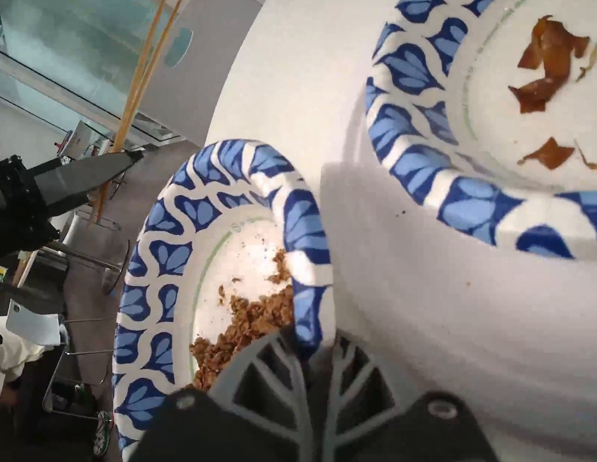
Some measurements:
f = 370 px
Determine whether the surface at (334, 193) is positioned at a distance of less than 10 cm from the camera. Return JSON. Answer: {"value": false}
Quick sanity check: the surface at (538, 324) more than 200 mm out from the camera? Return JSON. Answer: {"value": false}
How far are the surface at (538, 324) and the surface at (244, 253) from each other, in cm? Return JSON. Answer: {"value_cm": 13.8}
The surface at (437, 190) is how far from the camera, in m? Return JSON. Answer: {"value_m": 0.104}
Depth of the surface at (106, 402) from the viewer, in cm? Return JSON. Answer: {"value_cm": 228.6}
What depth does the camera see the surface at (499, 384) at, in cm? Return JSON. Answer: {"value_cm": 11.0}
